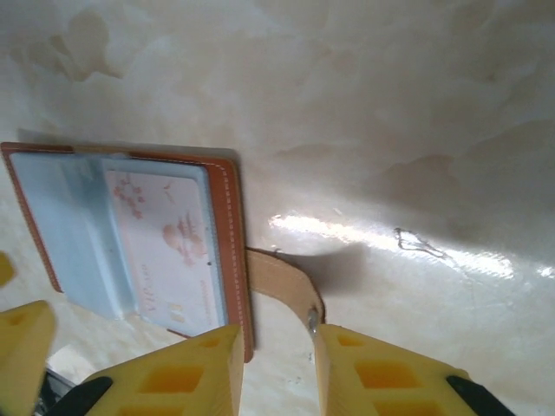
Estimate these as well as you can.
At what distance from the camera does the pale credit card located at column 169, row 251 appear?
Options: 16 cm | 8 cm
16 cm
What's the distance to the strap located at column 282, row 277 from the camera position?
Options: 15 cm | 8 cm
15 cm
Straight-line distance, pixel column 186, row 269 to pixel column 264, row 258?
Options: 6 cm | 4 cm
4 cm
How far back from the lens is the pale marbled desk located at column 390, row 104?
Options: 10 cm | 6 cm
10 cm
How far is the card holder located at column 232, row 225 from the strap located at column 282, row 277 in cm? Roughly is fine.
3 cm
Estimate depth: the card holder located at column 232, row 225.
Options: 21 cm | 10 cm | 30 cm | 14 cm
14 cm
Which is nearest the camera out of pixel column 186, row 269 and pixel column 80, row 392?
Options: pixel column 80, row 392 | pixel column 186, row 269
pixel column 80, row 392
